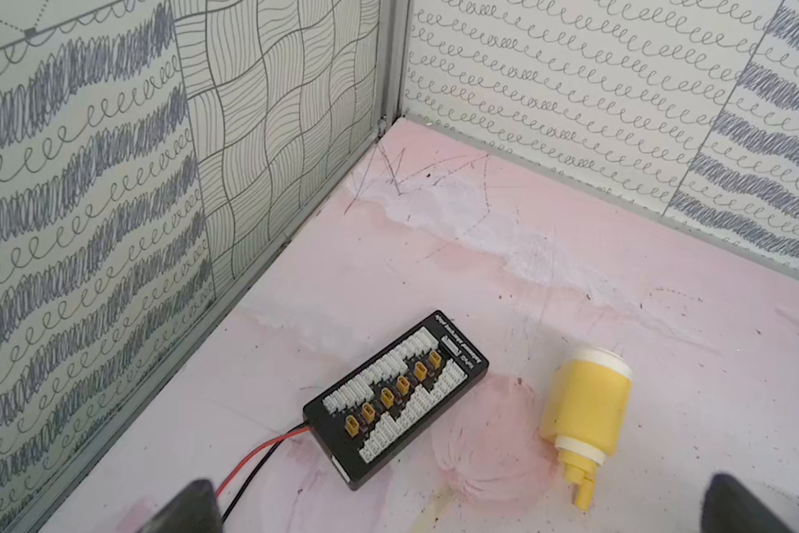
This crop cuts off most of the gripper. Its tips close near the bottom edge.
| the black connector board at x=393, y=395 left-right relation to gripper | Left. |
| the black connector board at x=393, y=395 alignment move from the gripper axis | 0.054 m to the left / 0.224 m down. |
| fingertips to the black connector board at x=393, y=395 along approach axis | 0.248 m. |
